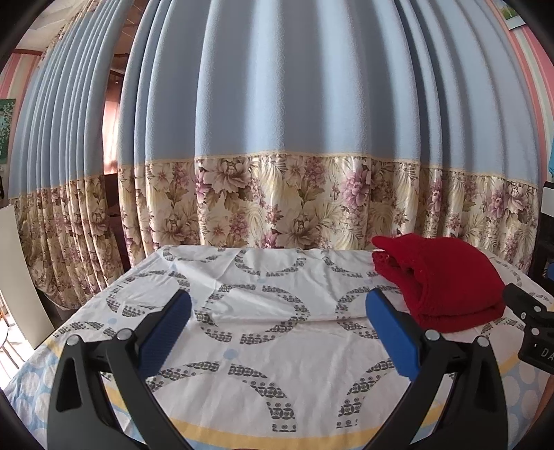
- greater camera distance (the spot at (x=312, y=222), the spot at (x=413, y=159)): The spot at (x=312, y=222)
- distance from camera to the spot at (x=141, y=159): 628 millimeters
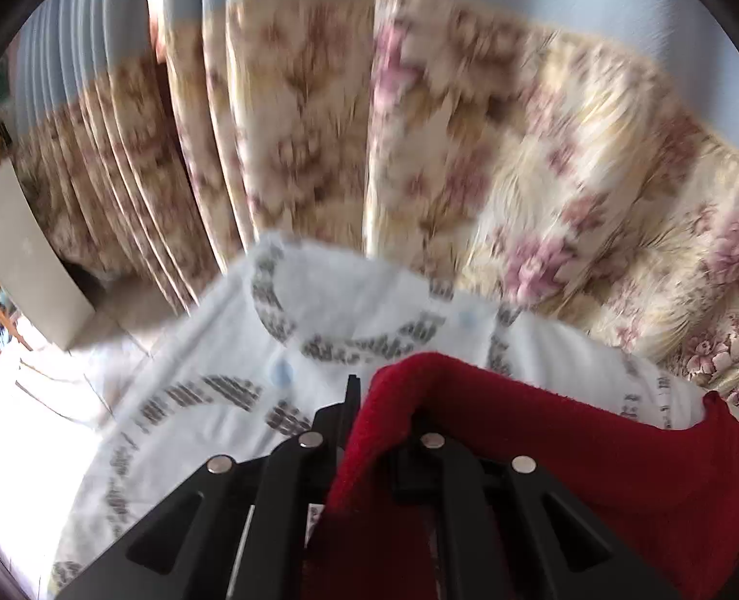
- greater camera distance (the spot at (x=331, y=270), the spot at (x=435, y=256)): The spot at (x=435, y=256)
- distance from camera to the spot at (x=430, y=453): 74 millimeters
